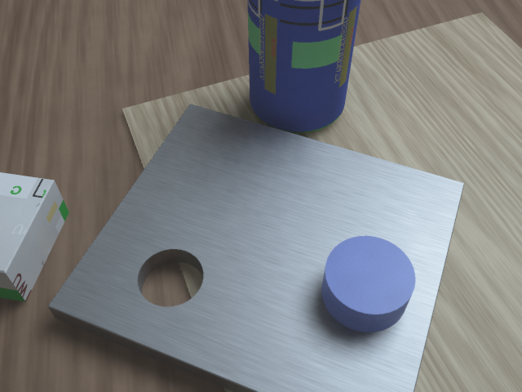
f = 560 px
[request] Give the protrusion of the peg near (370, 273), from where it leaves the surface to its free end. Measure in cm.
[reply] 2.0
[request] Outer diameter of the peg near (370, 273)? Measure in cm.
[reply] 4.4
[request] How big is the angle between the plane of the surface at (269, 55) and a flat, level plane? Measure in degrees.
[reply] 90
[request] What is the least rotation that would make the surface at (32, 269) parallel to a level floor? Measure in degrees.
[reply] 90
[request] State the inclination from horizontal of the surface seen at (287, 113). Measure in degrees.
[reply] 90
